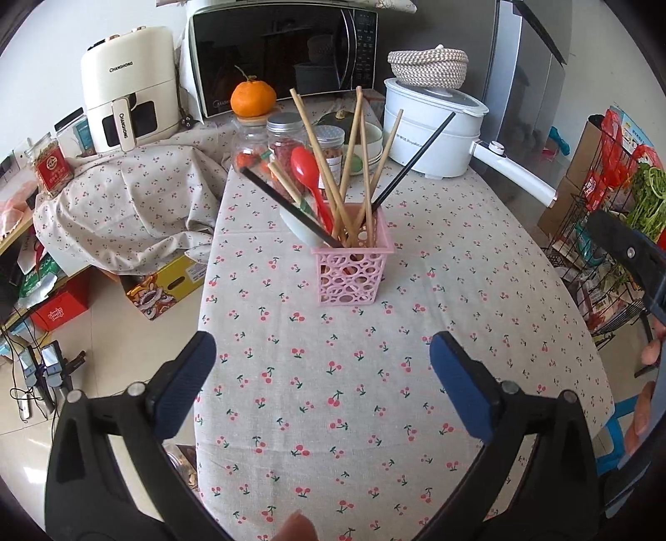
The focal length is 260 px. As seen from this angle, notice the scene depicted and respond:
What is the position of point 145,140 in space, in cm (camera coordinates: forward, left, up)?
(42.4, 39.3, 27.0)

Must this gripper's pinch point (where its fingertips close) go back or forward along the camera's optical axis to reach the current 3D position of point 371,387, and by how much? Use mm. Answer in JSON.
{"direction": "forward", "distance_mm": 112}

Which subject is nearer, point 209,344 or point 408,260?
point 209,344

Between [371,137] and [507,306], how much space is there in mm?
405

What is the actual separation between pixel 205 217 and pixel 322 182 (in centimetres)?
42.4

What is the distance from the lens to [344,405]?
0.23 m

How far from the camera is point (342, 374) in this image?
0.828 feet

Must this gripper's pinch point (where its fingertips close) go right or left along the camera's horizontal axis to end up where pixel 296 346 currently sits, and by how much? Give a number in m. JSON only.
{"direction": "left", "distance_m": 0.027}

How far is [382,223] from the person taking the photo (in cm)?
25.8

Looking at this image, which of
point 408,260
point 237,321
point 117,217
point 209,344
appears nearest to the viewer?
point 209,344

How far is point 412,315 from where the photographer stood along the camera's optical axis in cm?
29.8

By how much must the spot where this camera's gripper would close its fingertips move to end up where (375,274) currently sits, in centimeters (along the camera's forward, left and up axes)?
(13.4, -5.6, 2.1)

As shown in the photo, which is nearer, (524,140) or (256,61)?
(256,61)

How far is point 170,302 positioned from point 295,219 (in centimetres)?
60.7

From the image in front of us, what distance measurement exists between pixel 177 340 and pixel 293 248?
18.44 inches

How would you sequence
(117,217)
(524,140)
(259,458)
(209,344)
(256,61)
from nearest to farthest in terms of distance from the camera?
(209,344), (259,458), (256,61), (117,217), (524,140)

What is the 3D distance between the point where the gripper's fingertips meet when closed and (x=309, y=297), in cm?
18.7

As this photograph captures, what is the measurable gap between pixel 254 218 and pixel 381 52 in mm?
690

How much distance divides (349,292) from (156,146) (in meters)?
0.51

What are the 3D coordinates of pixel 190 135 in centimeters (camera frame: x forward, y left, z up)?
(46.5, 29.3, 28.0)

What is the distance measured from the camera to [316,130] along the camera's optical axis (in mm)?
371

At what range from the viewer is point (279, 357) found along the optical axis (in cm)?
26.4

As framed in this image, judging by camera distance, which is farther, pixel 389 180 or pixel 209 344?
pixel 389 180

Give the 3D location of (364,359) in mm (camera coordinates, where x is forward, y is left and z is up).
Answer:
(263, -46, -108)

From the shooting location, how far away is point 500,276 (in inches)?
13.15

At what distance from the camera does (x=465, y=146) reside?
425 mm

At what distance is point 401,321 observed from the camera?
293 mm
